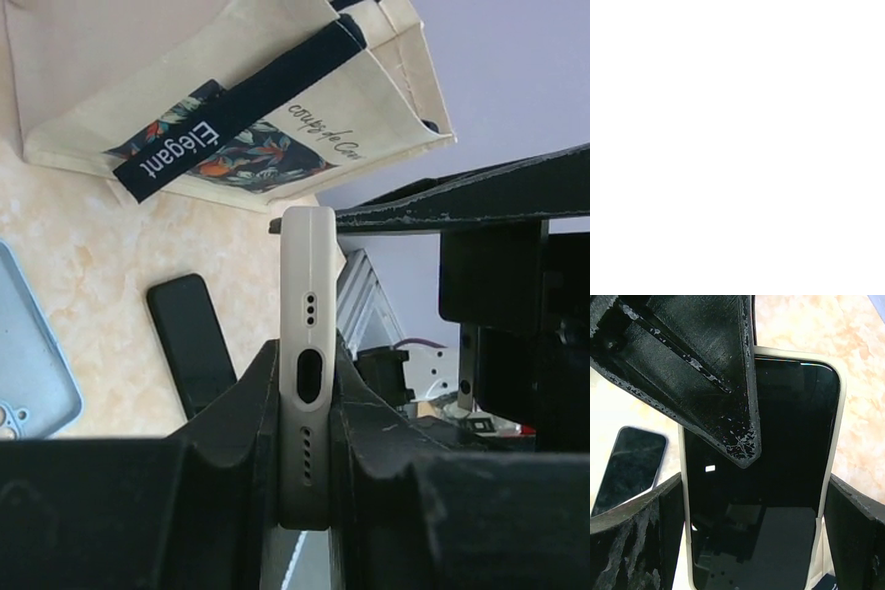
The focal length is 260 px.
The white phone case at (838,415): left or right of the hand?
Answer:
right
